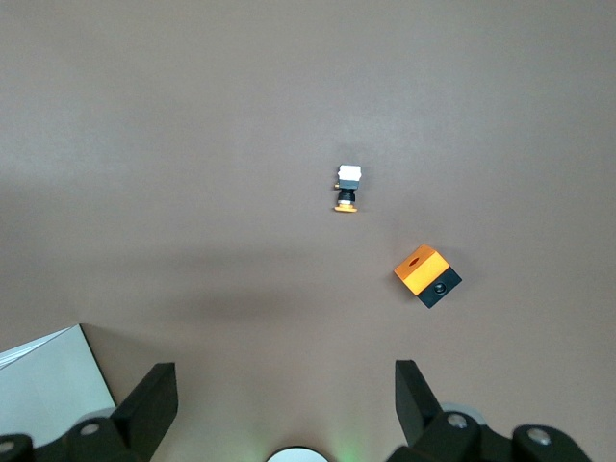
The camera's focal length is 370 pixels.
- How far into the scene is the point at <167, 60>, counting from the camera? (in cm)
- Around 62.3cm.
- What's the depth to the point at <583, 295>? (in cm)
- I'd estimate 66.5cm.
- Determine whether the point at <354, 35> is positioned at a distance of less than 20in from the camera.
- no
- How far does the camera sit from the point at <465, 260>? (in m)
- About 0.661m from the camera.
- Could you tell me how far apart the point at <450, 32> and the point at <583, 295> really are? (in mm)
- About 518mm, straight-line.
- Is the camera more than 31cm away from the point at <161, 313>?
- yes
